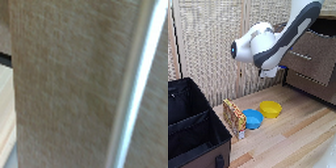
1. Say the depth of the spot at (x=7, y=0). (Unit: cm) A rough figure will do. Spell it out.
Thirty-eight centimetres.
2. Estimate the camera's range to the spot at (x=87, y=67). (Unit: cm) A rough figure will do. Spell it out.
Fifteen centimetres.
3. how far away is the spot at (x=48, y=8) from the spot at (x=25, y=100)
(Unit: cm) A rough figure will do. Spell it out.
Seven centimetres.
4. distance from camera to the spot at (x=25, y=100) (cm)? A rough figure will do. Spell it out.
Nineteen centimetres.
